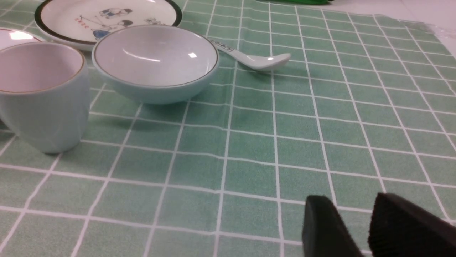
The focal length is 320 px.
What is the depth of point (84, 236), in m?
0.235
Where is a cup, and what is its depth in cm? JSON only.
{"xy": [41, 92], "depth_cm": 22.9}
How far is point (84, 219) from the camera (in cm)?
24.5
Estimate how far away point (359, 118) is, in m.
0.376
